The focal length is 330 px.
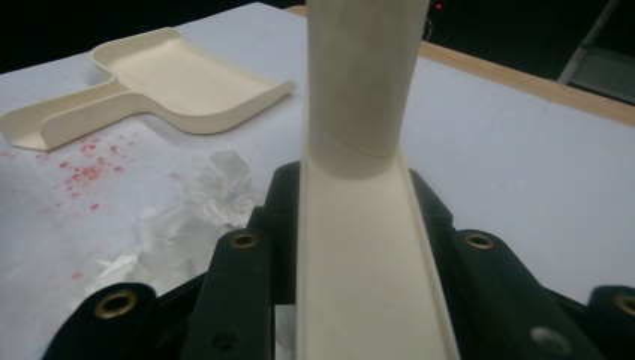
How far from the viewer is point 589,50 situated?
1217 mm

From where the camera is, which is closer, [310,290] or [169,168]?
[310,290]

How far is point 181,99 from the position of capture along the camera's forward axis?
0.274 m

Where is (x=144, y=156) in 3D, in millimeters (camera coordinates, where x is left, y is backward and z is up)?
(118, -222, 16)

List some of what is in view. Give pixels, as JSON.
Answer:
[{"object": "brush", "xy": [360, 150]}]

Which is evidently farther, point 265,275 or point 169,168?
point 169,168

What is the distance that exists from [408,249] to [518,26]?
1694 mm

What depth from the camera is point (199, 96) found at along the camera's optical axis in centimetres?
27.7

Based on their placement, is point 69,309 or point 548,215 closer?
point 69,309

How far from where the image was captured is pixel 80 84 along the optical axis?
0.287m

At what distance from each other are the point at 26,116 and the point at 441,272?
273 millimetres

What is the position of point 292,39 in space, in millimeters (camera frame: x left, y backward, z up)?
(28, -379, 163)

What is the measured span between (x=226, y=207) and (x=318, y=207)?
0.123m

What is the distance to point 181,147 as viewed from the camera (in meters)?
0.231

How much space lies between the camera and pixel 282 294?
73 mm

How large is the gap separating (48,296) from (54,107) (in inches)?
5.60

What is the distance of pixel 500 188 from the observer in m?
0.218

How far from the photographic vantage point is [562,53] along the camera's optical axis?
4.229ft
